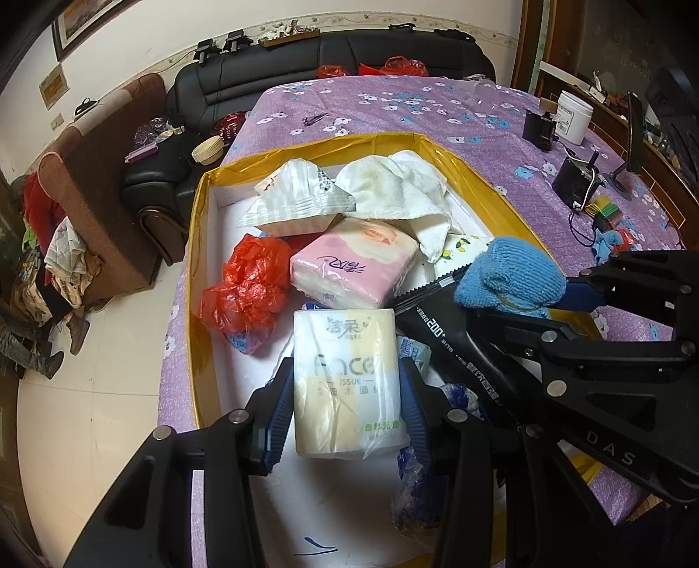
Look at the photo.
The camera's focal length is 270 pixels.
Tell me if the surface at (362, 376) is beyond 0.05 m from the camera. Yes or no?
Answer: Yes
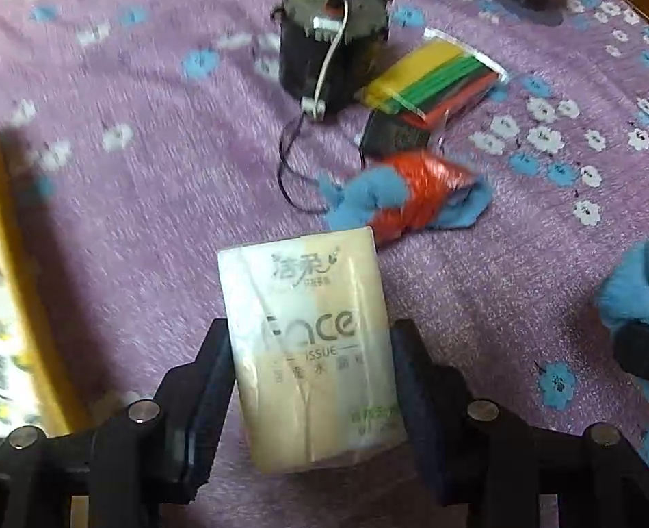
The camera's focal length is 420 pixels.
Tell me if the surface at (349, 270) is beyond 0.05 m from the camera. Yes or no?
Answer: Yes
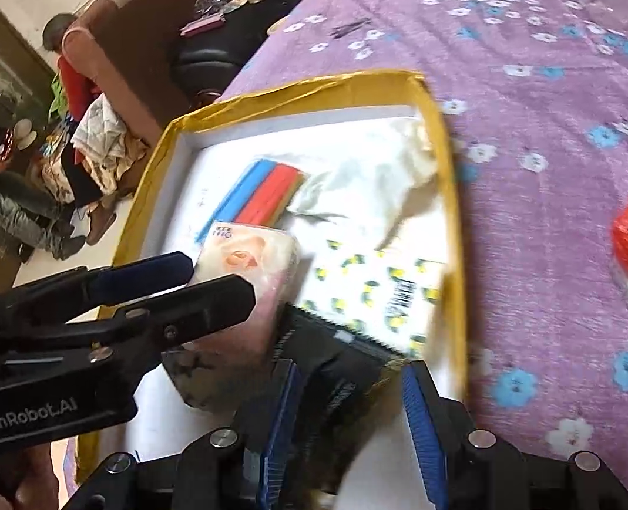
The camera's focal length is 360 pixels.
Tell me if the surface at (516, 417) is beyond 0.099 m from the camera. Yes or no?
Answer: Yes
